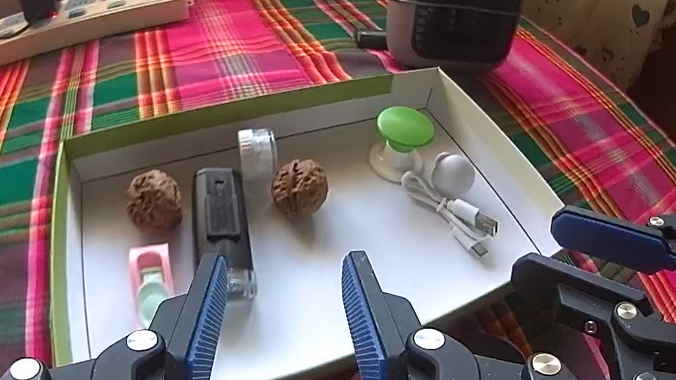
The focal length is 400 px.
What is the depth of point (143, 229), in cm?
18.5
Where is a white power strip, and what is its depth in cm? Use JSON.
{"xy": [158, 0], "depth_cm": 34.9}
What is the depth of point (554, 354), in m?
0.15
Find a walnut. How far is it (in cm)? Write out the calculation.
Pixel: (299, 184)
Endpoints: (296, 160), (303, 215)
Span in pixels = sqrt((303 - 296)^2 + (215 - 160)^2) = 55 px
Actual span: about 2.8 cm
Depth = focal length * actual span / span in pixels = 400 * 2.8 / 55 = 20.4 cm
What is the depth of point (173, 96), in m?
0.28
